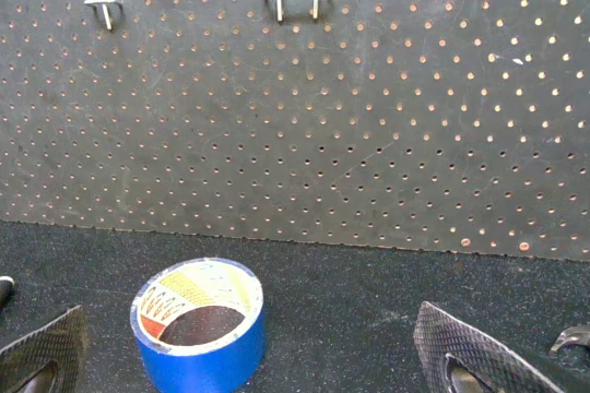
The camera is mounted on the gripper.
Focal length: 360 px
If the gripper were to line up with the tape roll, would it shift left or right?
left
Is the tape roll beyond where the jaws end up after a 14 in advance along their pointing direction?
no
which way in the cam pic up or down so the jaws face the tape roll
down
